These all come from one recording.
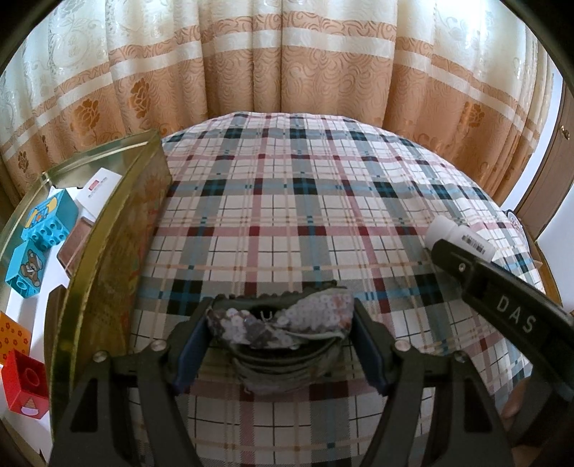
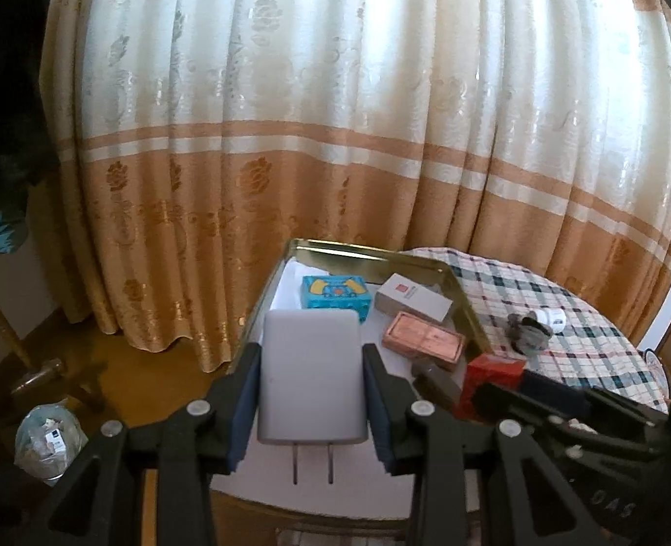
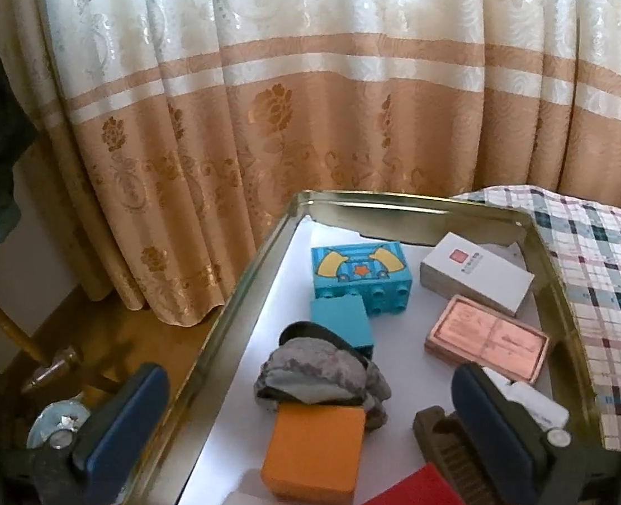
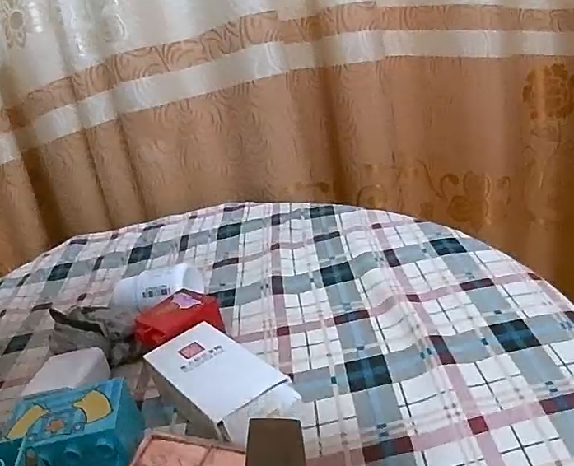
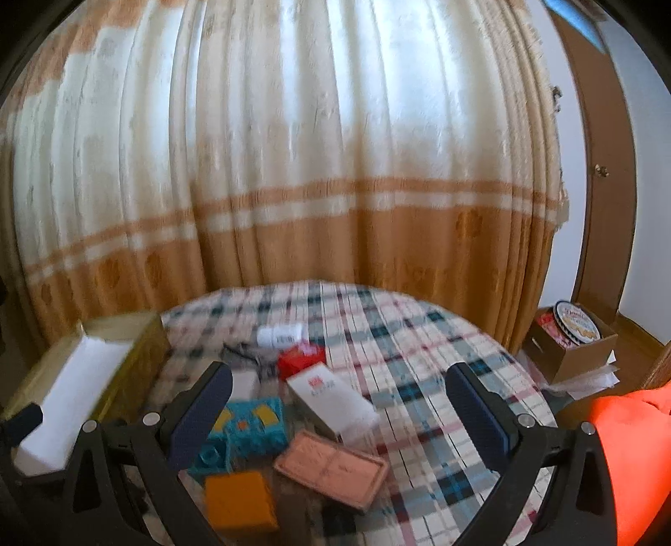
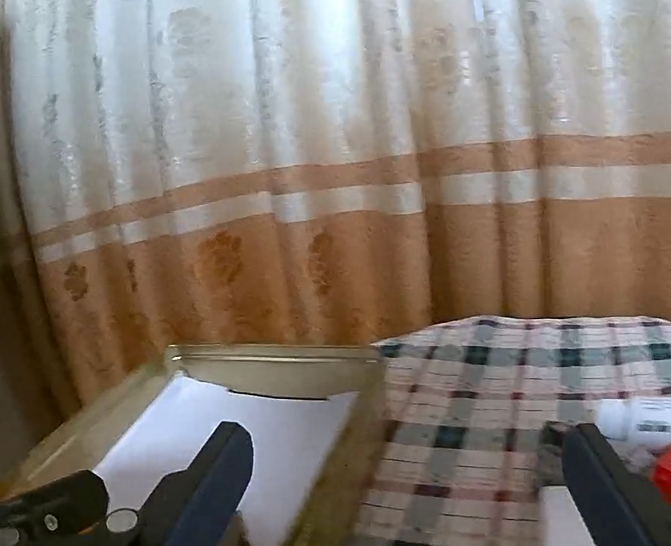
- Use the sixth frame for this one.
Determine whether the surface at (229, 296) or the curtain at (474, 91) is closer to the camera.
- The curtain at (474, 91).
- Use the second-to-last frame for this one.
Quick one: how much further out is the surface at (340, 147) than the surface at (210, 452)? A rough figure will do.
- 27 cm.
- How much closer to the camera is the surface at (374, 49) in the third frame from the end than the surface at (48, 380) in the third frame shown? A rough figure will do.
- 10 cm.
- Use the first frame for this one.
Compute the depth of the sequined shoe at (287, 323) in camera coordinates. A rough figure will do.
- 9 cm.
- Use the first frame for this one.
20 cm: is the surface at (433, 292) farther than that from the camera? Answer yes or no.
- No.
